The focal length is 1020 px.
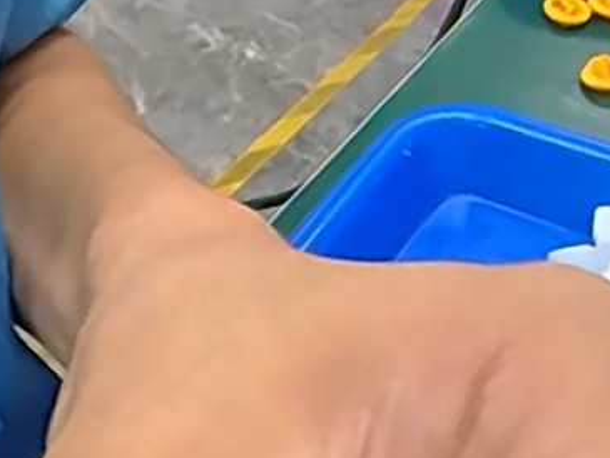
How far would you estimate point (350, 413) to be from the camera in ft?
0.361

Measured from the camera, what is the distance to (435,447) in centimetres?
10.4

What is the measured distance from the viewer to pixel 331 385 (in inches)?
4.42

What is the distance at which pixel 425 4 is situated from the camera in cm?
168.7

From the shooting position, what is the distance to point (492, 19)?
440mm

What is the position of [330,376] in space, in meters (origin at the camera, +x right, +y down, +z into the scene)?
(0.003, 0.016, 0.113)

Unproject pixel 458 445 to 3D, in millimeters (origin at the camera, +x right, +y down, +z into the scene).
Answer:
(16, 22, 102)

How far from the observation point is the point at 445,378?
10.6cm

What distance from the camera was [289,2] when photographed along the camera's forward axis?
174.3cm

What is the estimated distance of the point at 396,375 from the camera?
109mm

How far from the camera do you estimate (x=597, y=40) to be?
414mm
